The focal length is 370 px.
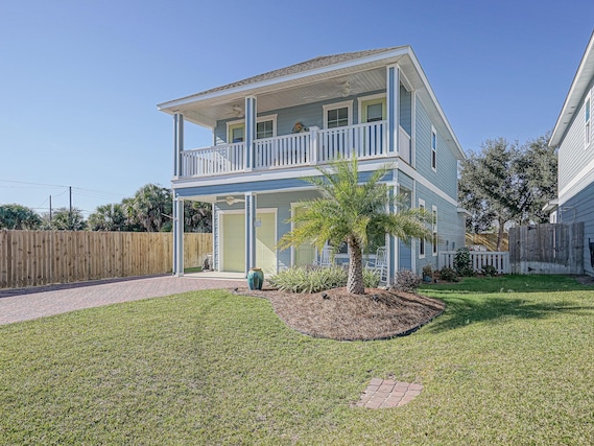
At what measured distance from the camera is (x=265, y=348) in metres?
5.33

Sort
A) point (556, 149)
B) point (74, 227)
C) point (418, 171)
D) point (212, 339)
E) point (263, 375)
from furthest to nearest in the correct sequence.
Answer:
1. point (74, 227)
2. point (556, 149)
3. point (418, 171)
4. point (212, 339)
5. point (263, 375)

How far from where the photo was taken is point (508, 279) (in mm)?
12277

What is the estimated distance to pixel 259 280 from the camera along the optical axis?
9.75 m

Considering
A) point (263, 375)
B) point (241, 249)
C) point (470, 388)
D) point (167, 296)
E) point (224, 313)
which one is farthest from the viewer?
point (241, 249)

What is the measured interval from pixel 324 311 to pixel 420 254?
672 cm

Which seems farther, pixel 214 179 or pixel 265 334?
pixel 214 179

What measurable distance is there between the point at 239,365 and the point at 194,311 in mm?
2732

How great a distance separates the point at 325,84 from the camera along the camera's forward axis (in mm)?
11375

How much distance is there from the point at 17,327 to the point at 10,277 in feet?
21.1

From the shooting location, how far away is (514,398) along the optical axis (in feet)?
11.0

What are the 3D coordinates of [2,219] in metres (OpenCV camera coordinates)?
(-18.19, -0.20, 22.23)

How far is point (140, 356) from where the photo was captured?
4865 millimetres

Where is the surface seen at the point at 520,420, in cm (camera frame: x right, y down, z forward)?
(178, 157, 297)

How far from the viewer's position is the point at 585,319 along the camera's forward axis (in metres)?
5.74

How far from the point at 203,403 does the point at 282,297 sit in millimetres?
4635

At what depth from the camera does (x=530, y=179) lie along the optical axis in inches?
988

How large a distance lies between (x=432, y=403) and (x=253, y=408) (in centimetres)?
174

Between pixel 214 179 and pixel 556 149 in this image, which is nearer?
pixel 214 179

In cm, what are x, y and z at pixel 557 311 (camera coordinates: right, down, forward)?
(447, 152, 640)

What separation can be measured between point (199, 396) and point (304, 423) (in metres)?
1.24

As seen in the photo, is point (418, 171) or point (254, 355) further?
point (418, 171)

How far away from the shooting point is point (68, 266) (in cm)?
1272
